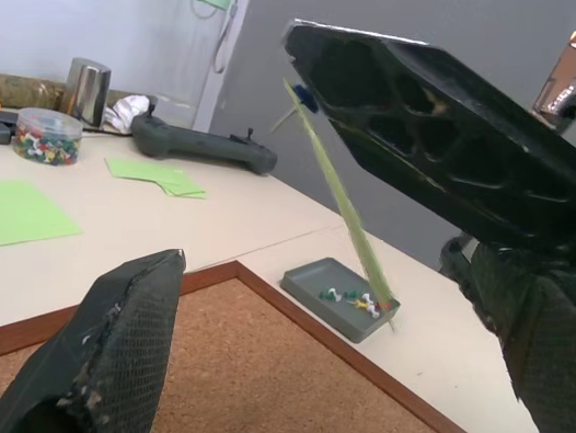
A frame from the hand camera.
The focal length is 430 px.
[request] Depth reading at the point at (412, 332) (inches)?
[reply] 16.2 inches
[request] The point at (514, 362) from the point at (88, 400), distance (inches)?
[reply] 2.9 inches
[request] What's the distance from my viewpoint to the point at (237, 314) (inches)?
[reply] 12.2 inches
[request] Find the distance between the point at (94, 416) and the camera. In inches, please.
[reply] 2.2 inches
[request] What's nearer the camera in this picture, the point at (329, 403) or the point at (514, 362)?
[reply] the point at (514, 362)
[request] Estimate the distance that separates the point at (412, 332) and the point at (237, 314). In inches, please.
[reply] 7.5 inches
